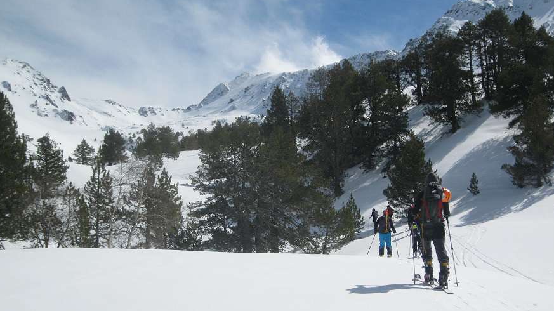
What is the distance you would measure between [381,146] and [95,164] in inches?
1131

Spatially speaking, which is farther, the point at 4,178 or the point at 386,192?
the point at 386,192

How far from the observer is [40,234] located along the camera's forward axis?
21.1 meters

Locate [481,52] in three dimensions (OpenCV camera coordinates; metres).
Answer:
(24.45, -12.23, 37.44)

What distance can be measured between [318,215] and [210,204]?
7.22 meters

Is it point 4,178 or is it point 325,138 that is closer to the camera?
point 4,178

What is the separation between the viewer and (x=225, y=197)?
2094cm

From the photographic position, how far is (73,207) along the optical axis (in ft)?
64.2

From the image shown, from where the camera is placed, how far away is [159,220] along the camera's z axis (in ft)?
73.3

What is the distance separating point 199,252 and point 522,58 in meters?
35.3

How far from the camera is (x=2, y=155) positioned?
47.1 ft

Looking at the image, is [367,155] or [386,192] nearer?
[386,192]

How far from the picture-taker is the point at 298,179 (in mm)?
22712

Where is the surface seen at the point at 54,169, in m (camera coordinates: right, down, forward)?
(-15.90, 1.02, 22.07)

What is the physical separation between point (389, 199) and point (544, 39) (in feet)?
68.5

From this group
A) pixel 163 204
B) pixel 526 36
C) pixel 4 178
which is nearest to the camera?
pixel 4 178

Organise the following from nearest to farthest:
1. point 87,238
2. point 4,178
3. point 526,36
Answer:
point 4,178 → point 87,238 → point 526,36

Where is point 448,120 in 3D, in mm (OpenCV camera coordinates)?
(17177, -3468, 31412)

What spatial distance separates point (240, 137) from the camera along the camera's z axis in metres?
21.7

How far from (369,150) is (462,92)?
10.1 meters

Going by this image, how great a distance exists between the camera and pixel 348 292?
4.89 meters

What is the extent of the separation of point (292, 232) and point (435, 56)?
25.9m

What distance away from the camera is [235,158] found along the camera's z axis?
21395 mm
